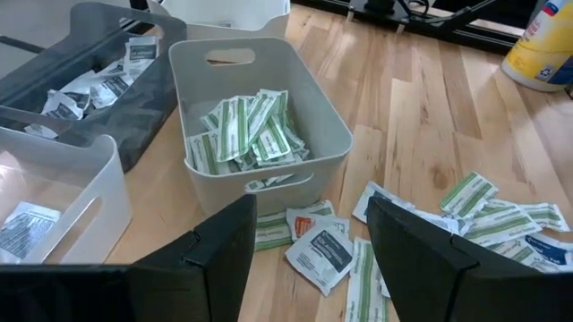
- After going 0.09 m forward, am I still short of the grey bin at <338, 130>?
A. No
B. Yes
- B.
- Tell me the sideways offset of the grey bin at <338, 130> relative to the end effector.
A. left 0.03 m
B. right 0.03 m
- B.
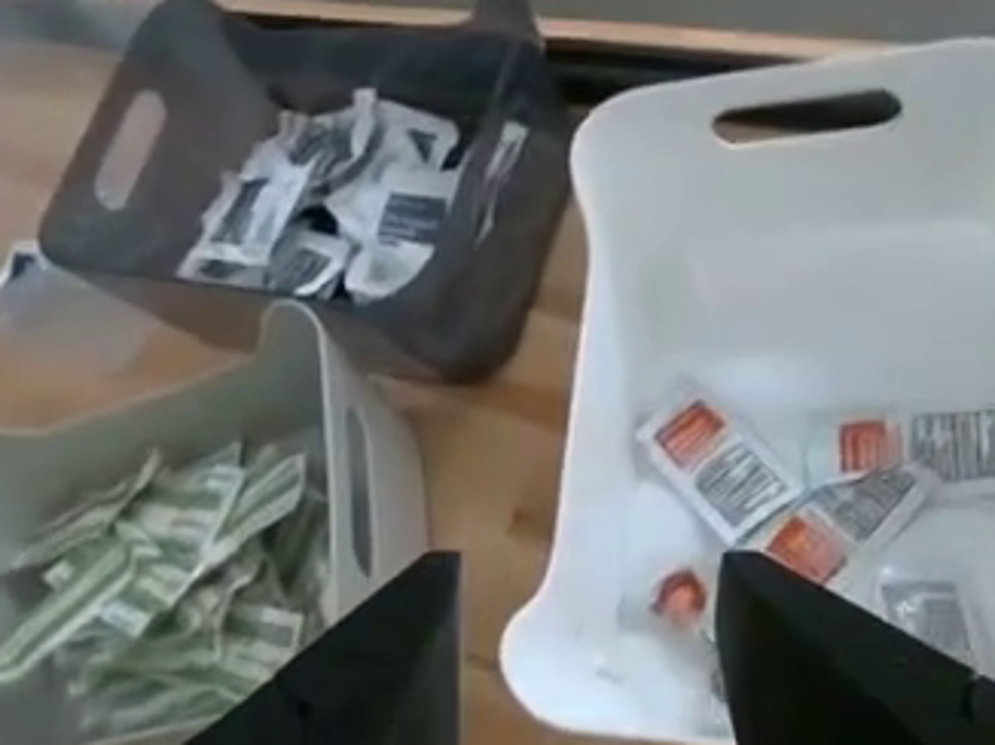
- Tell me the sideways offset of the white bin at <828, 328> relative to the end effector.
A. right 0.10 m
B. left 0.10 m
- A.
